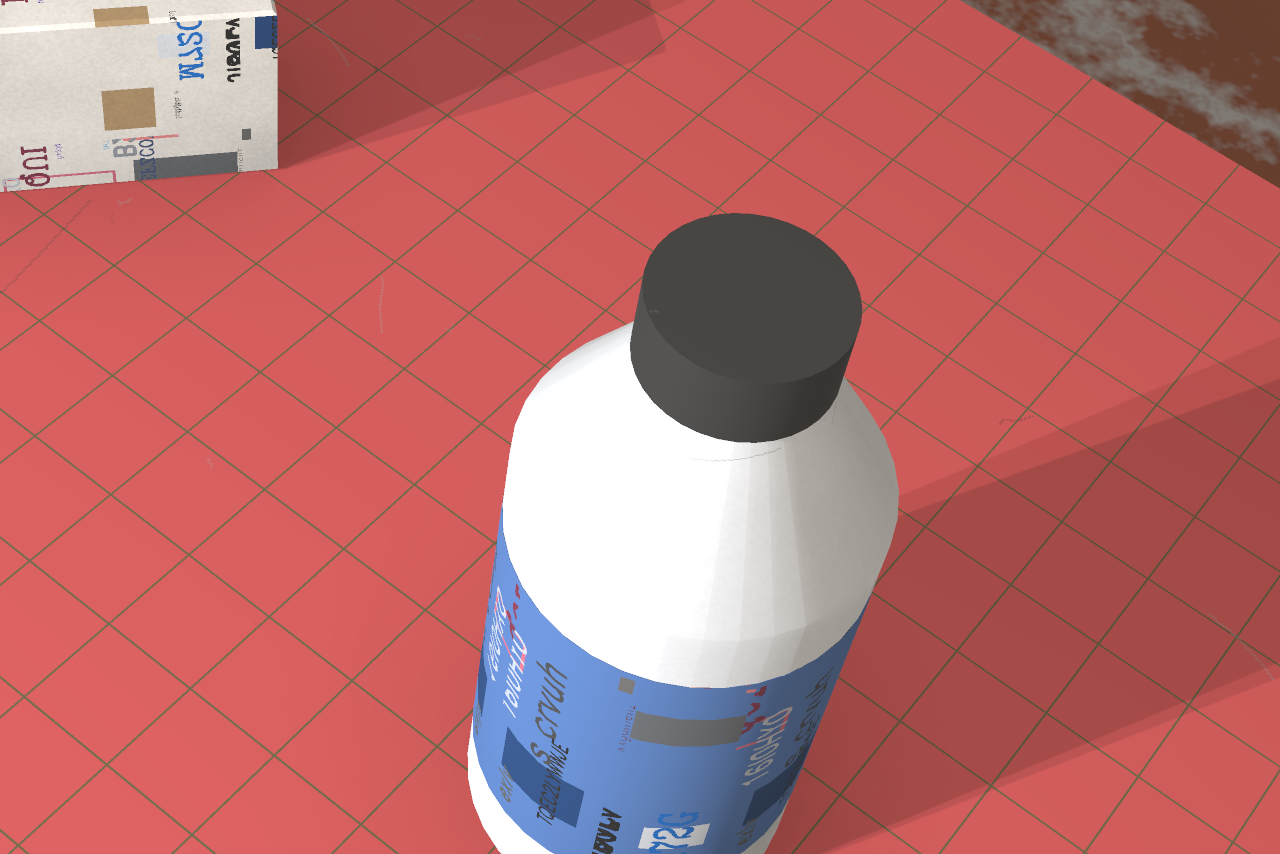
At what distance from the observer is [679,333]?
0.28 metres

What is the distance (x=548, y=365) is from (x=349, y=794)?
0.11 metres

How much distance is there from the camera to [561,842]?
1.183 feet

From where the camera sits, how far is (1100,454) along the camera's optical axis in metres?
0.45

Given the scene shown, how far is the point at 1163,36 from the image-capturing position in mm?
1767

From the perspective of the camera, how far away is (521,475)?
1.028 ft

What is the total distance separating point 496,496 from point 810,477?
0.452 feet

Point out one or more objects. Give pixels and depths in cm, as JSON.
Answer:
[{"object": "bottle", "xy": [682, 556], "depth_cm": 29.9}]

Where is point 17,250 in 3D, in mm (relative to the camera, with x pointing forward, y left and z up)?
(448, 130, 37)

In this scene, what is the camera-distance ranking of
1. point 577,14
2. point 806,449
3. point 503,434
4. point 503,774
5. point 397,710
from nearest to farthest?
1. point 806,449
2. point 503,774
3. point 397,710
4. point 503,434
5. point 577,14

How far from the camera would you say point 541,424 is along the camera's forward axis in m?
0.31

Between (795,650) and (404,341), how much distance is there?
0.16m

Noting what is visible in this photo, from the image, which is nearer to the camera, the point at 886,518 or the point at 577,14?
the point at 886,518

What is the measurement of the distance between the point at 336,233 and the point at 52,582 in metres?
0.10

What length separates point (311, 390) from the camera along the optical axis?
1.431 ft

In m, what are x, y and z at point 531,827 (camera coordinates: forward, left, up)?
(0.363, 0.018, -0.068)

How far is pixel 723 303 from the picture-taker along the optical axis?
0.29m

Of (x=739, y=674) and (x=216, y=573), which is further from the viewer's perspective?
(x=216, y=573)
